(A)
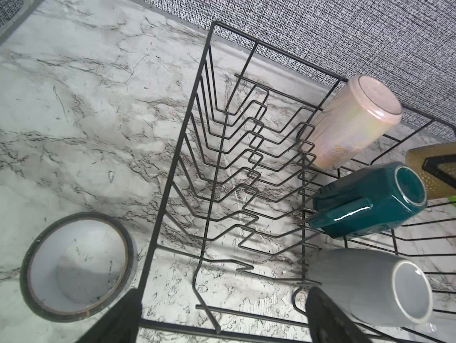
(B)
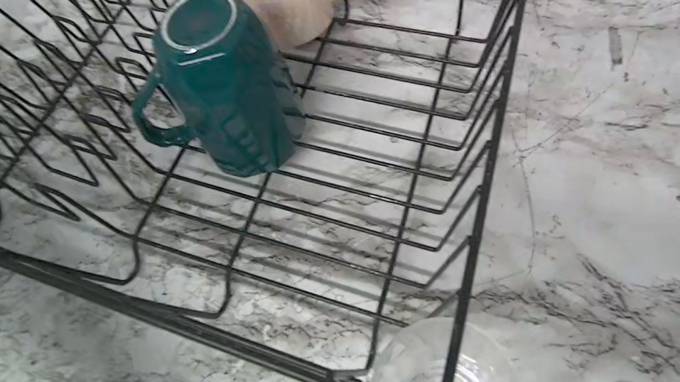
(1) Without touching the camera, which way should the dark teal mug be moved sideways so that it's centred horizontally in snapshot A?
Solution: Left.
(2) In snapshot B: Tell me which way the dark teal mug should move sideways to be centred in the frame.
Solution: Right.
